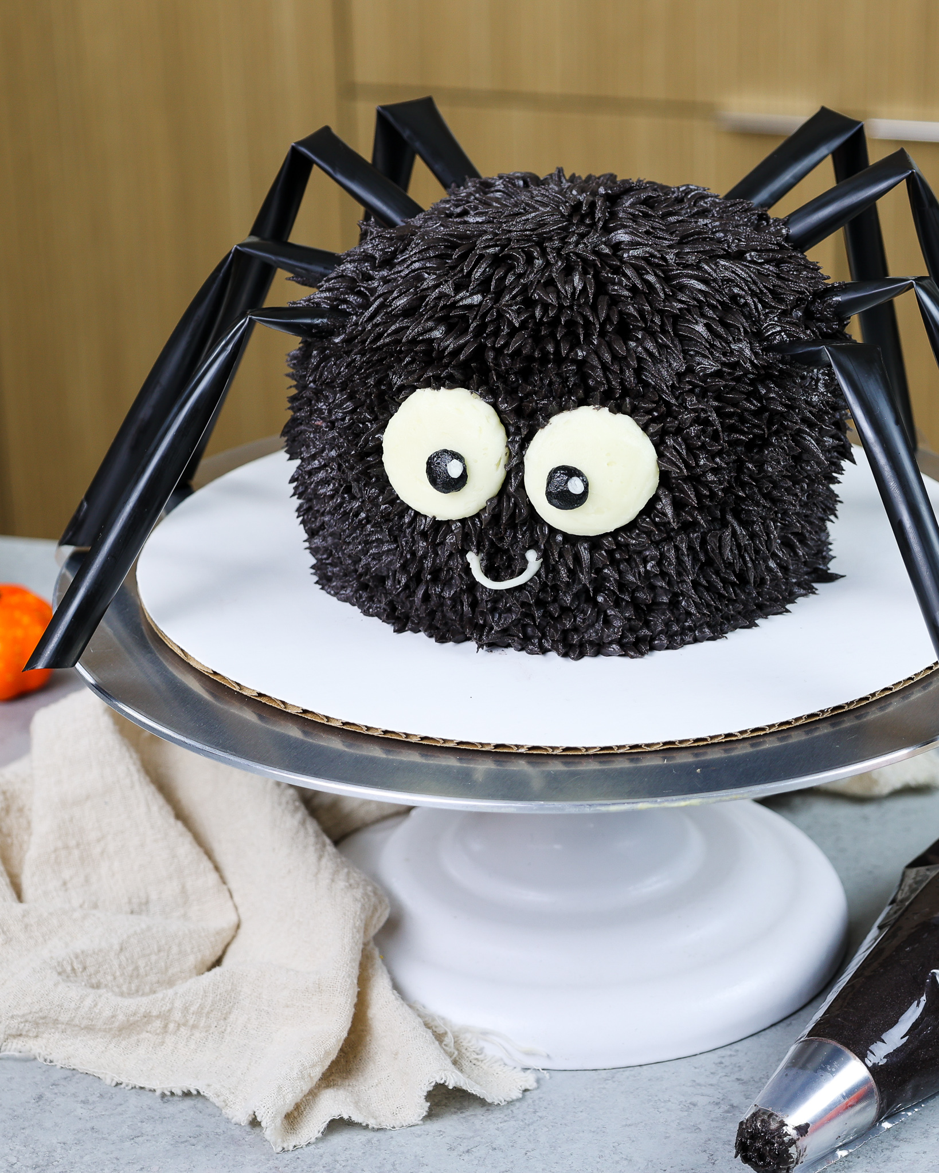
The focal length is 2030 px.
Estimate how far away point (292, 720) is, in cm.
64.3
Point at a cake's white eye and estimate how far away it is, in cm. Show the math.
Pixel: (445, 452)
Opposite edges: (432, 389), (458, 516)
Span in pixels = sqrt((458 - 432)**2 + (516 - 389)**2) = 130 px
Physical span ~ 4.1 cm
Distance = focal length * physical span / span in pixels = 2030 * 4.1 / 130 = 64.0 cm
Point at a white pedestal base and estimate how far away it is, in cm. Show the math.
Pixel: (606, 924)
Opposite edges: (391, 917), (842, 935)
Span in pixels = sqrt((842 - 391)**2 + (935 - 917)**2) = 451 px
Physical span ~ 15.8 cm
Distance = focal length * physical span / span in pixels = 2030 * 15.8 / 451 = 71.1 cm
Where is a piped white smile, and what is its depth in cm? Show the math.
Pixel: (508, 581)
Opposite edges: (473, 574), (540, 568)
Span in pixels = sqrt((540 - 473)**2 + (574 - 568)**2) = 67 px
Physical span ~ 2.2 cm
Distance = focal length * physical span / span in pixels = 2030 * 2.2 / 67 = 66.7 cm
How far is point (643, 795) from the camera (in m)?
0.593
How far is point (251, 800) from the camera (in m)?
0.760
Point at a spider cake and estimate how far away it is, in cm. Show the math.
Pixel: (571, 419)
Opposite edges: (284, 433), (843, 405)
Span in pixels = sqrt((843 - 284)**2 + (433 - 405)**2) = 560 px
Physical span ~ 18.2 cm
Distance = focal length * physical span / span in pixels = 2030 * 18.2 / 560 = 66.0 cm
